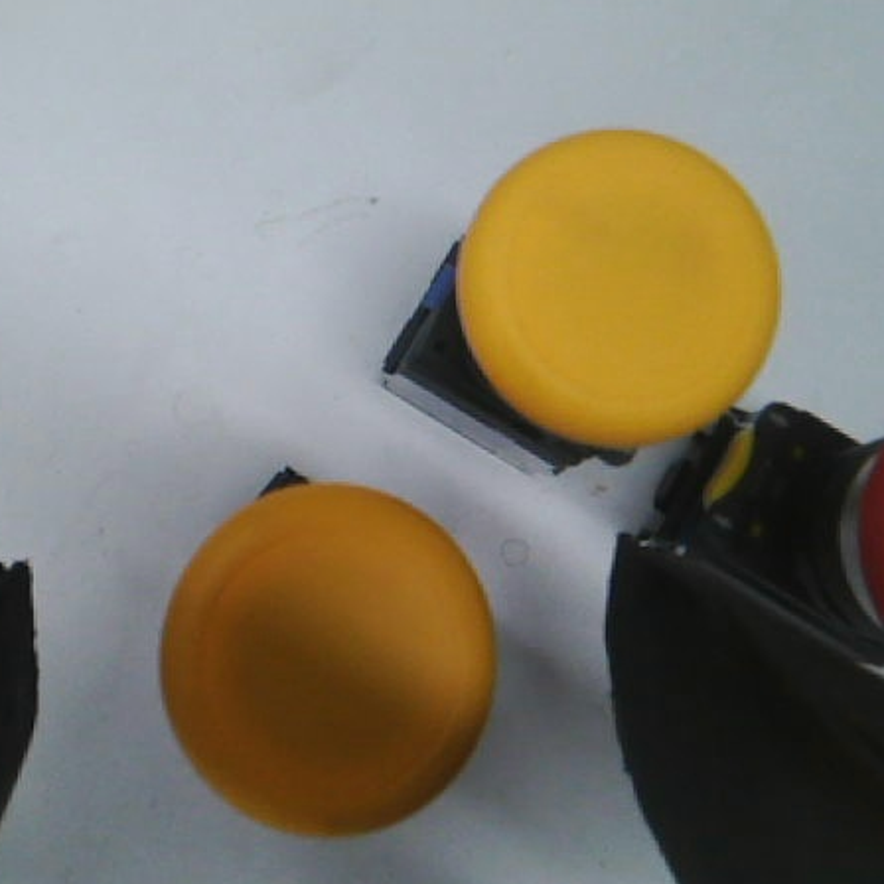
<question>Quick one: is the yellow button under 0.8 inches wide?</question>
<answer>no</answer>
